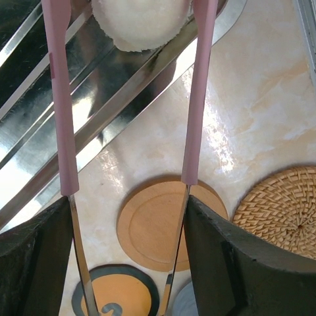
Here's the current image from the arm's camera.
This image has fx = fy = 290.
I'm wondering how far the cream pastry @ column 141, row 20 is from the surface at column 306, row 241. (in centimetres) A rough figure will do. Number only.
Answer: 22
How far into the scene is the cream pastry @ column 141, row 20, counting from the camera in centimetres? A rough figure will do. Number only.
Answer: 15
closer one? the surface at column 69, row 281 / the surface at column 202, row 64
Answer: surface at column 202, row 64
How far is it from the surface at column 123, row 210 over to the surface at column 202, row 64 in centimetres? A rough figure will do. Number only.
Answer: 13
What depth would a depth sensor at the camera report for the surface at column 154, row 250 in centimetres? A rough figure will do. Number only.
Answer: 24
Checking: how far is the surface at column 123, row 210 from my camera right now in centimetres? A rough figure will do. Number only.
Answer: 22
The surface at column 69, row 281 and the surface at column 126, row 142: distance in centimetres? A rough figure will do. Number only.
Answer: 15
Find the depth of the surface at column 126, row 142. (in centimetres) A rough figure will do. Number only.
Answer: 20
